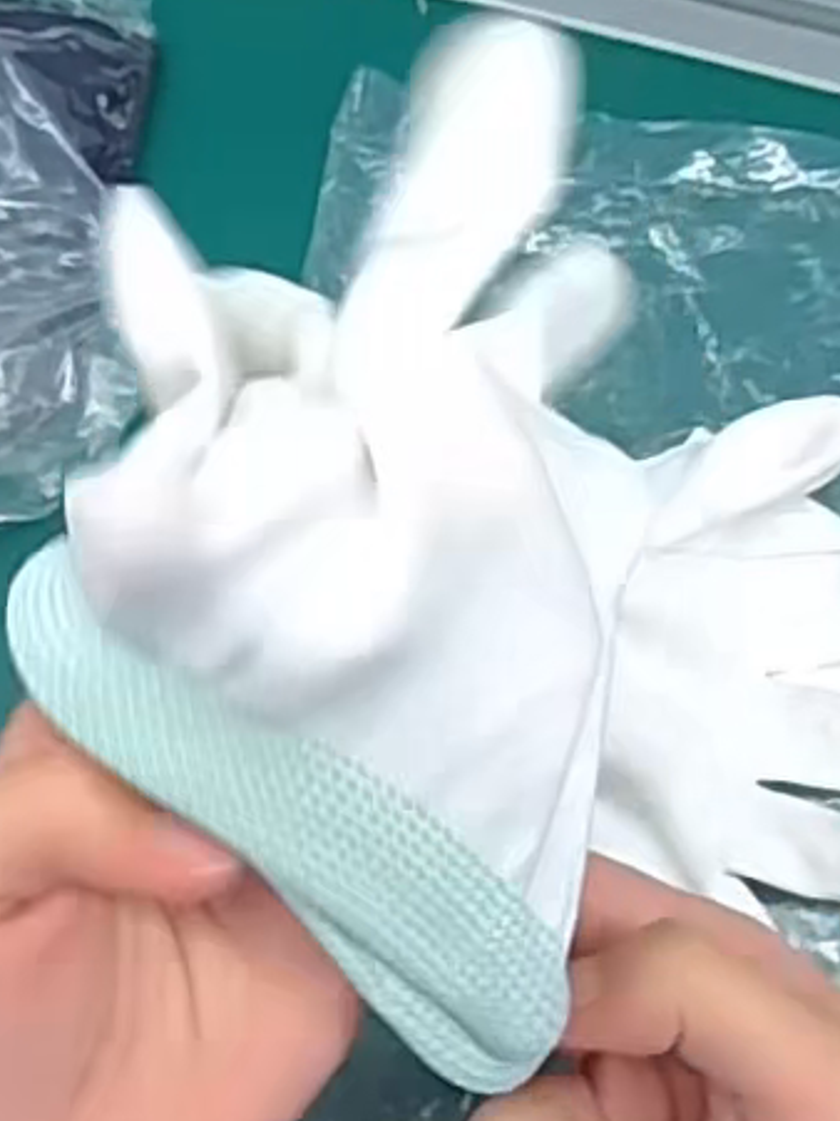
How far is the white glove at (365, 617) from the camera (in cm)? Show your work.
Edges: (554, 28), (392, 1030)
Physical size ≈ 13.4 cm
Size in the image = sqrt((554 - 392)^2 + (1030 - 28)^2) = 1015 px
Focal length ≈ 1400 px
Depth = focal length * physical size / size in the image = 1400 * 13.4 / 1015 = 18.5 cm
